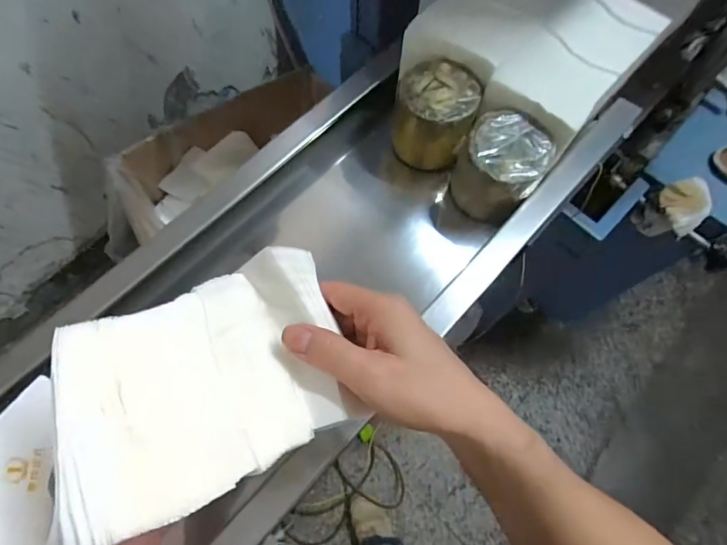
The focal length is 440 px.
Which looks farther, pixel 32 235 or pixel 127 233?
pixel 32 235

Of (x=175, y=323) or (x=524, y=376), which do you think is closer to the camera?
(x=175, y=323)

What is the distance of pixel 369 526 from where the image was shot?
3.927ft

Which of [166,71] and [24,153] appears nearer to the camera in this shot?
[24,153]

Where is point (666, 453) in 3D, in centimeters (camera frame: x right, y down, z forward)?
(90.5, 54.1, 134.4)

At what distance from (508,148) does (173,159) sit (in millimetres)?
645

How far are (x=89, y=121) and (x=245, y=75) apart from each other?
0.509 m

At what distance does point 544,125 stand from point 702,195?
423mm

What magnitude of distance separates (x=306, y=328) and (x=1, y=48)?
1.059 metres

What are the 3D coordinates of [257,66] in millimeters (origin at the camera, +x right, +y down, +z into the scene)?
(-353, -683, 1443)

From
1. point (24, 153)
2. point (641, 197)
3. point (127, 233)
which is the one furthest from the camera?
point (24, 153)

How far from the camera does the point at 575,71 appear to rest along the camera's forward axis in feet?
1.648

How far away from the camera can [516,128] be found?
487mm

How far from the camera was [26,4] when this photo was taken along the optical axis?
2.837ft

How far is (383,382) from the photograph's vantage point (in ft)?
0.806

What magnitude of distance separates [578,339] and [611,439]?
31.4 cm

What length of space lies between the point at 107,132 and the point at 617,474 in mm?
1788

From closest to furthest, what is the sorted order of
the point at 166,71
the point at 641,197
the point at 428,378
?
1. the point at 428,378
2. the point at 641,197
3. the point at 166,71

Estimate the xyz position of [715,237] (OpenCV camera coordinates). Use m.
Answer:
(0.597, -0.059, 0.768)

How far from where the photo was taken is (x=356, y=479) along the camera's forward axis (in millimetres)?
1293

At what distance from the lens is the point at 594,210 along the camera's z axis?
2.707 ft

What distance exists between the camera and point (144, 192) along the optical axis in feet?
2.761

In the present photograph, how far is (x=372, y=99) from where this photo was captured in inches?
22.80
